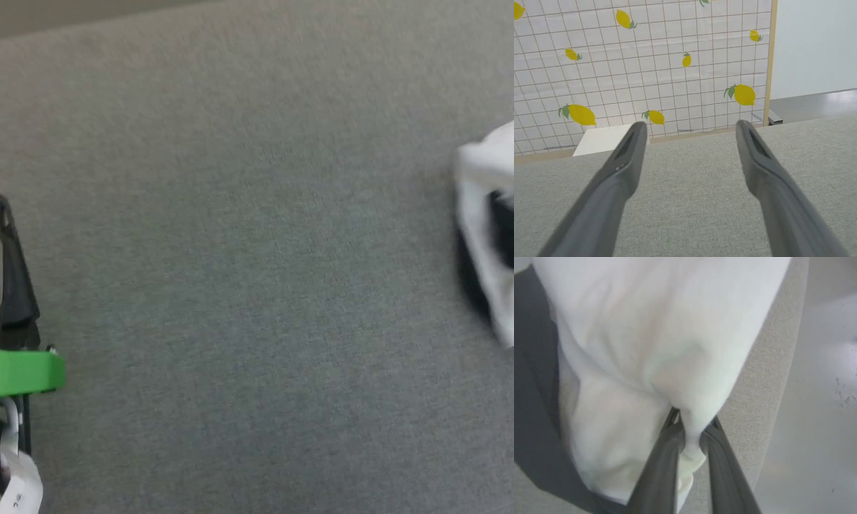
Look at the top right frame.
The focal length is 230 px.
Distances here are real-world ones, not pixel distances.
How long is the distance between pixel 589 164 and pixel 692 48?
55.8 centimetres

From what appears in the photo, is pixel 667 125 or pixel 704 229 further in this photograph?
pixel 667 125

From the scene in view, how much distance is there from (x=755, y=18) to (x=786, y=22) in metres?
0.294

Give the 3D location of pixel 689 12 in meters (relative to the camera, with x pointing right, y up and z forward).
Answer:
(0.011, 0.366, 0.697)

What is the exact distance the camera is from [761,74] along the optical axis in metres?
0.834

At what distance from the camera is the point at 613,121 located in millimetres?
855

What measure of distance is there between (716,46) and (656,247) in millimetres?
690

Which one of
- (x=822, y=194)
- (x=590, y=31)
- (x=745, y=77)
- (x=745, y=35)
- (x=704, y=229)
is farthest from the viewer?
(x=745, y=77)

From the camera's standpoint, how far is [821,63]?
1.047 metres

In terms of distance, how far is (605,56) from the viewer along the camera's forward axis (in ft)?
2.398

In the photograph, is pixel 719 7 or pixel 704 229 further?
pixel 719 7

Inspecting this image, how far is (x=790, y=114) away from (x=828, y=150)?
35.78 inches

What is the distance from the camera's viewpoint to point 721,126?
920mm

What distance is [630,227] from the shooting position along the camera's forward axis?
8.51 inches

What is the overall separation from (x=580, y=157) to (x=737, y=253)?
25.8 centimetres

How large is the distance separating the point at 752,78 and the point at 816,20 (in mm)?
432

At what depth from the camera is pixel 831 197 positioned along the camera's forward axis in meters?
0.224

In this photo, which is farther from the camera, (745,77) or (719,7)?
(745,77)

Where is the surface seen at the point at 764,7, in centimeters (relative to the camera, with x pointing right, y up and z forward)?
(25.5, 39.2, 71.7)

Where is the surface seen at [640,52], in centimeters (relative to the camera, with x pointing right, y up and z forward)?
(-15.1, 25.2, 74.0)

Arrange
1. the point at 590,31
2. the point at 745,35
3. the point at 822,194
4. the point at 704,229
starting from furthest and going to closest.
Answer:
the point at 745,35
the point at 590,31
the point at 822,194
the point at 704,229

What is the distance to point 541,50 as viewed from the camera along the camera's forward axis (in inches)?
27.38

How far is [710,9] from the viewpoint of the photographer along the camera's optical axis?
0.701m
